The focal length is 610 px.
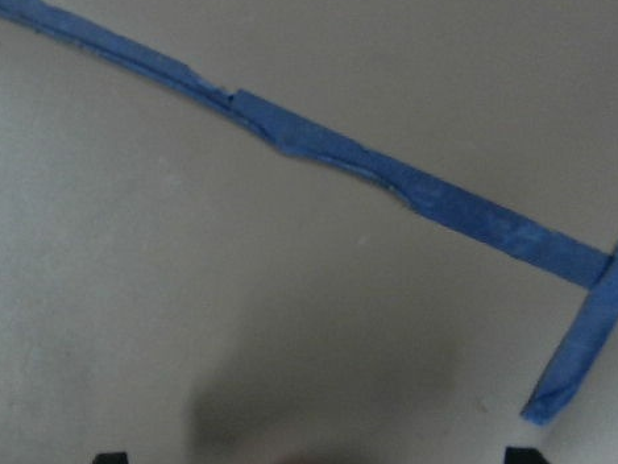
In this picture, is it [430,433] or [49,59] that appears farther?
[430,433]

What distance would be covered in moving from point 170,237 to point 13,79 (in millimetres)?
52

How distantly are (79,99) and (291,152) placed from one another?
0.051 metres

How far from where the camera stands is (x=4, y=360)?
15.2cm

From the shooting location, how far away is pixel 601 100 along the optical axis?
149 millimetres

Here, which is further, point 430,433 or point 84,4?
point 430,433

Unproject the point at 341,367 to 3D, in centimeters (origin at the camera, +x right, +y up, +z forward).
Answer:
(0.8, -3.5, 15.8)

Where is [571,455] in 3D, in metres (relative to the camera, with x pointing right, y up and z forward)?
(0.070, -0.060, 0.167)

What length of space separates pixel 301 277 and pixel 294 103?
4.2 cm

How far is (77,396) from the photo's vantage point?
0.509 feet

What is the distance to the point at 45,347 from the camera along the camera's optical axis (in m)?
0.152

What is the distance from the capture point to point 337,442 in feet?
0.531

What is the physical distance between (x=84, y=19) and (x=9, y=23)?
0.017 meters

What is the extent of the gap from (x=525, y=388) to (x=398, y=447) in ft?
0.119

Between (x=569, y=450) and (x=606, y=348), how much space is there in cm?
2.9

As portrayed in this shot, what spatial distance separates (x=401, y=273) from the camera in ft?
0.506

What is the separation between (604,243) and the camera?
0.511 feet

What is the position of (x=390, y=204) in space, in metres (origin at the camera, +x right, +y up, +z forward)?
(0.020, 0.007, 0.151)

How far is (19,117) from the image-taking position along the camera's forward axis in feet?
0.462

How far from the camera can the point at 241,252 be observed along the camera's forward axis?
0.151m
